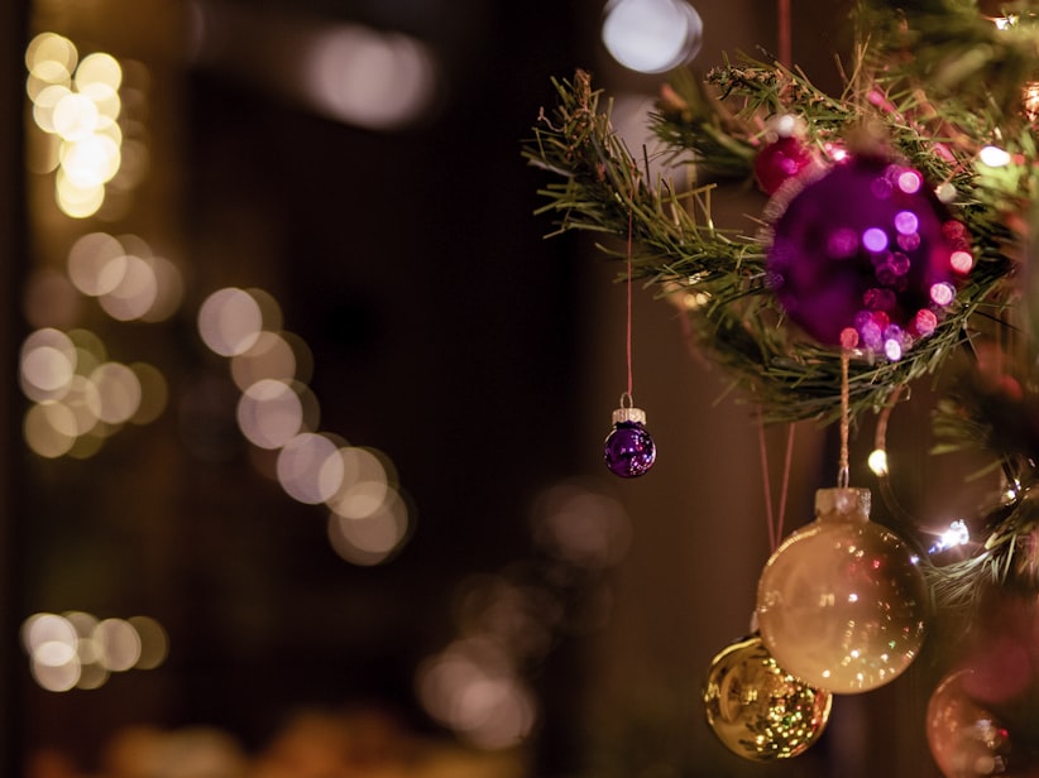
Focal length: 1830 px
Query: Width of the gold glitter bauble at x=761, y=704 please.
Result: 48 mm wide.
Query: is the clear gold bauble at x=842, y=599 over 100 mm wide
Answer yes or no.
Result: No
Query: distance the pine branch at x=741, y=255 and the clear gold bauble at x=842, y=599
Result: Roughly 135 mm.
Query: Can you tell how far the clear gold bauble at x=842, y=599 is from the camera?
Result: Roughly 612 mm from the viewpoint.
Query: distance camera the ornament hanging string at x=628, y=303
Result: It's 659 mm away.
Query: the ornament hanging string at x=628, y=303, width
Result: That'd be about 1 mm.
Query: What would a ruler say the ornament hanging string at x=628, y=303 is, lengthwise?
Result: Approximately 71 mm.
